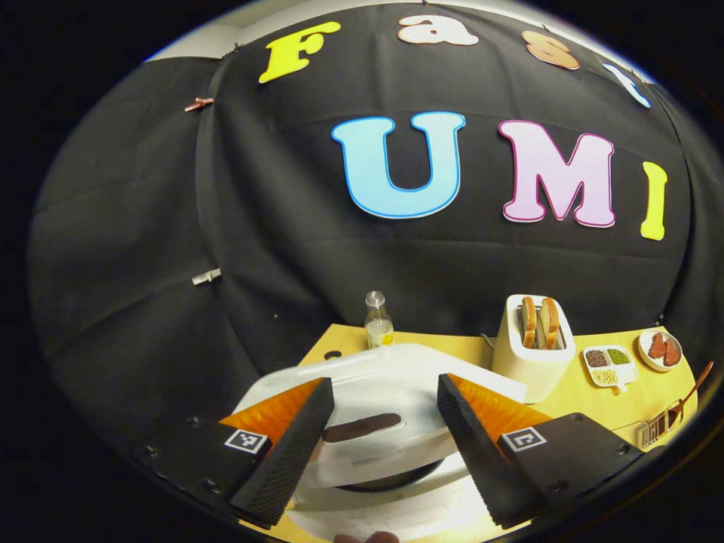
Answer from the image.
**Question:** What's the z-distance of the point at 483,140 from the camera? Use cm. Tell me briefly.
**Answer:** Measured from the camera, the point at 483,140 is 44.1 cm away.

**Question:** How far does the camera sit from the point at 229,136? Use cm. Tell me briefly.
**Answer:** The point at 229,136 sits 58.4 cm from the camera.

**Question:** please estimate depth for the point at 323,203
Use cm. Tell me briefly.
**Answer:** Seen from the camera, the point at 323,203 lies at a depth of 62.3 cm.

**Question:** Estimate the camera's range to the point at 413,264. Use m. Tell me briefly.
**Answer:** The point at 413,264 sits 0.617 m from the camera.

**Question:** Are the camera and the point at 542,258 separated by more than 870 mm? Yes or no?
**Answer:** No

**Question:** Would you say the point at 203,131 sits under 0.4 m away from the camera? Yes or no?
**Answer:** No

